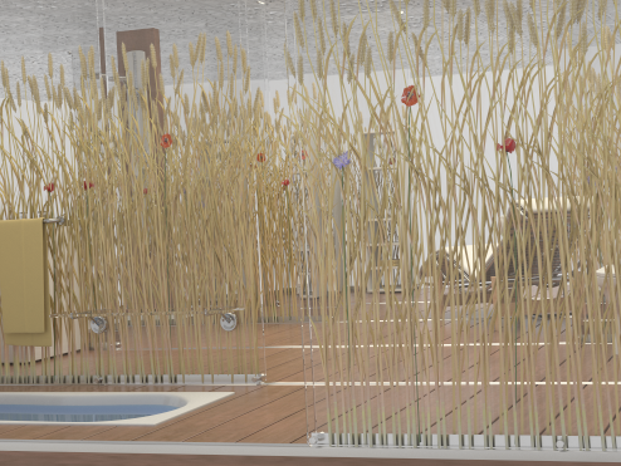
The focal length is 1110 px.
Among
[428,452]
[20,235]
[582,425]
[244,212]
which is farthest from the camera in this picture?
[20,235]

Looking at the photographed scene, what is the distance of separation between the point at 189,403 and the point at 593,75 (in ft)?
8.05

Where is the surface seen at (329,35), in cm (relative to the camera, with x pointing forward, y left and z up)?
(387, -7, 69)

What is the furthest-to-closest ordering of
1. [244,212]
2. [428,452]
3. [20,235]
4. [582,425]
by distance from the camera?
1. [20,235]
2. [244,212]
3. [428,452]
4. [582,425]

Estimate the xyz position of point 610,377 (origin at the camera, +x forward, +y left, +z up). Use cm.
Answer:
(354, -96, -47)

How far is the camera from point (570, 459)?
3.62 metres

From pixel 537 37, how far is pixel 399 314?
1.05 meters

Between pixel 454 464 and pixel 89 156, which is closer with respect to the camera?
pixel 454 464

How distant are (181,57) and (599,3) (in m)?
2.57

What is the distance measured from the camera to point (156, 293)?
565 cm

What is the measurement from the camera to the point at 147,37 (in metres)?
5.60

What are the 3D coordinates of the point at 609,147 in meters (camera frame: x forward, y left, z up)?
(3.50, -0.96, 0.27)

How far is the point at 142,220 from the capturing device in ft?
18.6

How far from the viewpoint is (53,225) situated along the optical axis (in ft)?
19.3

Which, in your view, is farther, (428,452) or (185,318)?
(185,318)

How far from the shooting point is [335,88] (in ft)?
12.7

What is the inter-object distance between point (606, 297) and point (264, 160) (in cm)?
485

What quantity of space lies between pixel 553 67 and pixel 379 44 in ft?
2.02

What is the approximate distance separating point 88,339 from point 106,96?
1236 millimetres

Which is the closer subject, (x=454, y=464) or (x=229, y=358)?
(x=454, y=464)

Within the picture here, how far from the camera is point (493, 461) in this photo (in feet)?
12.2

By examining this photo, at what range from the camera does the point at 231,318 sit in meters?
5.48

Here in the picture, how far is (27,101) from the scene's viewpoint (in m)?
5.90
